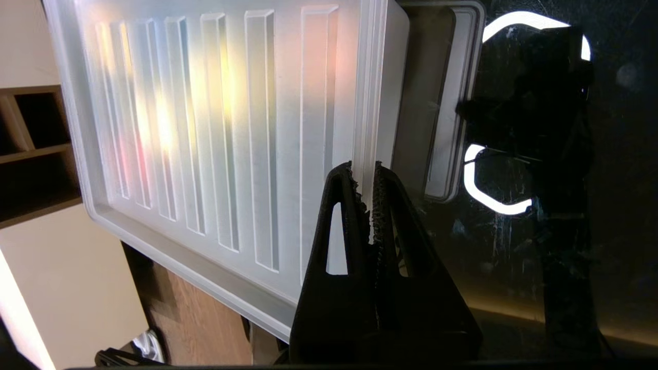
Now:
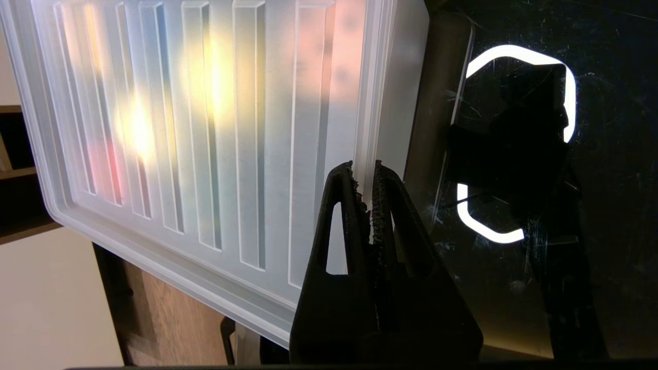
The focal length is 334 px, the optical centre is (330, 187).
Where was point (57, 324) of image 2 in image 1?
[87, 292]
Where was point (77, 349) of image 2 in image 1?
[106, 314]
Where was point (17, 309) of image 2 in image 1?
[50, 278]
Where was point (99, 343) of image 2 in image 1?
[126, 309]
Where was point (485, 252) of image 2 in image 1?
[490, 227]
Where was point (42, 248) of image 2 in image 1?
[67, 222]
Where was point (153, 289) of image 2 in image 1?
hidden
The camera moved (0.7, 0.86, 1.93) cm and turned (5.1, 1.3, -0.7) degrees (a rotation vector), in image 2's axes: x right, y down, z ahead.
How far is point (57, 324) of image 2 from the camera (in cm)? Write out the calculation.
Match in image 1: (87, 292)
Lens distortion: small
With the camera's turn undone = (87, 292) rotated by (-5.1, -1.3, 0.7) degrees = (65, 325)
Disparity in x = 65 − 57 = 8 px, too small to triangulate
Depth ≈ 100.6 cm
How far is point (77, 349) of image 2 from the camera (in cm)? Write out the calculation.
Match in image 1: (106, 314)
Lens distortion: small
With the camera's turn undone = (106, 314) rotated by (-5.1, -1.3, 0.7) degrees = (84, 349)
Disparity in x = 84 − 77 = 7 px, too small to triangulate
Depth ≈ 105.8 cm
